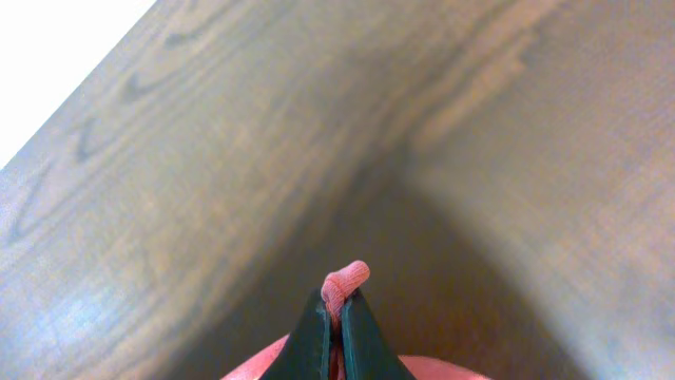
In this image, the depth of the spot at pixel (19, 150) is roughly 430 mm.
The straight-line distance between the spot at pixel (388, 326) and the spot at pixel (250, 289) is 117 mm.
Compared with the spot at pixel (516, 105), the spot at pixel (250, 289) is farther from the lens by 48 mm.
The distance from the camera to the spot at pixel (463, 330) is 223 mm.
